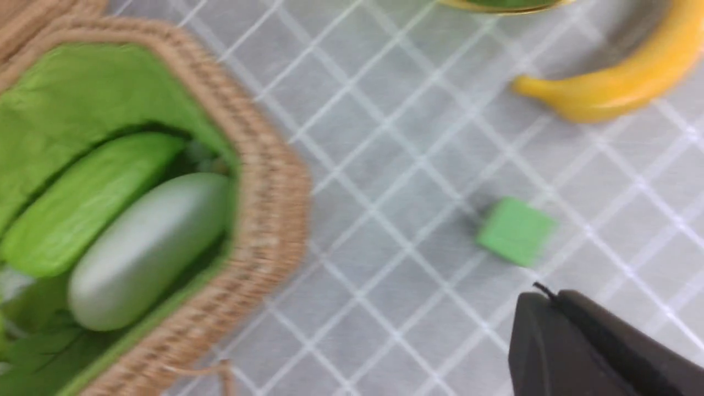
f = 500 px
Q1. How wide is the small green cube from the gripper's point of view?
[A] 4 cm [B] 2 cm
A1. [A] 4 cm

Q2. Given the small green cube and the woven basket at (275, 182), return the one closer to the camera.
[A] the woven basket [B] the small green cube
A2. [A] the woven basket

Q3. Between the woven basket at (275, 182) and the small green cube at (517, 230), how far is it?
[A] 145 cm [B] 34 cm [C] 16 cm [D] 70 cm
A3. [C] 16 cm

